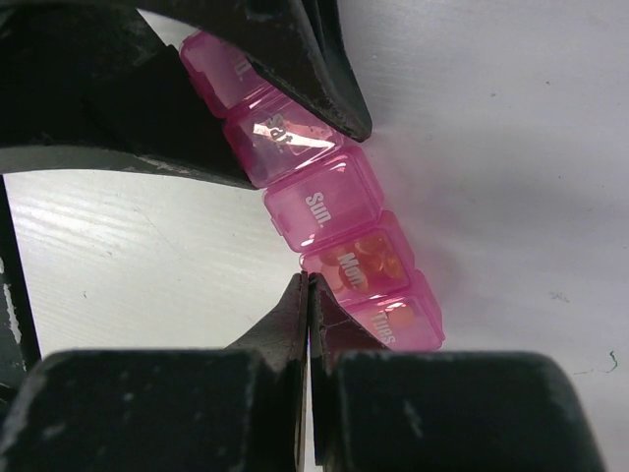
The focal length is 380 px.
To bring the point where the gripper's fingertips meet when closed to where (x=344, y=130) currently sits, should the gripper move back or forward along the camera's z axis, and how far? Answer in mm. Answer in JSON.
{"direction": "back", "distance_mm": 27}

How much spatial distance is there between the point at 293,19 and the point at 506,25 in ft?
0.282

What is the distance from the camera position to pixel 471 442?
0.030 m

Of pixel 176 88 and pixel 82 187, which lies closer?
pixel 176 88

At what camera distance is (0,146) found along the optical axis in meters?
0.077

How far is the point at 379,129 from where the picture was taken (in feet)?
0.473

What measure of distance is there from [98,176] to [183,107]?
0.091 meters

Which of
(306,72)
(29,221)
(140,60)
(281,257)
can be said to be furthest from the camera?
(29,221)

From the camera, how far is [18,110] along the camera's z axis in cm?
8.0

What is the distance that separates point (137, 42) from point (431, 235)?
0.124m

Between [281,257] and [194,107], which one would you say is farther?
[281,257]

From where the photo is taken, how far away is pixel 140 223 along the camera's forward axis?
0.192 metres

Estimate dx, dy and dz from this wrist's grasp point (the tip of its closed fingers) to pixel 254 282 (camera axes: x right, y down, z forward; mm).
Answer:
(-28, 5, 39)

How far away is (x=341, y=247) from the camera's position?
0.144m

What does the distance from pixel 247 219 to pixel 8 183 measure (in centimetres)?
13.9

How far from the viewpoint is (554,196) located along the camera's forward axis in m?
0.138

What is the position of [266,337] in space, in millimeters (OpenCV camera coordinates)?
(-11, 22, 85)

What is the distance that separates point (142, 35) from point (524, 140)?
132 mm

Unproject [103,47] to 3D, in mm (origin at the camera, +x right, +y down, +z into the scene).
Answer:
(-58, -52, 105)

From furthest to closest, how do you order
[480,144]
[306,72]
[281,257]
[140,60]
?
[281,257]
[480,144]
[140,60]
[306,72]

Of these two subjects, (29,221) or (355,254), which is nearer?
(355,254)

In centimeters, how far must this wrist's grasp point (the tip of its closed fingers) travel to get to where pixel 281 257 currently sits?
3.3

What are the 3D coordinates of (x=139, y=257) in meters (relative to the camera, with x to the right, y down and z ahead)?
(-0.092, 0.010, 0.201)

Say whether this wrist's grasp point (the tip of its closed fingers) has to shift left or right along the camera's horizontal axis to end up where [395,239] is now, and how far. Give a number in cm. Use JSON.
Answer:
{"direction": "right", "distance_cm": 3.2}

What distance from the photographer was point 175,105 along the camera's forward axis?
0.121m

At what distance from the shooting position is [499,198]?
14.3 centimetres

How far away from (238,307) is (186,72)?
0.374ft
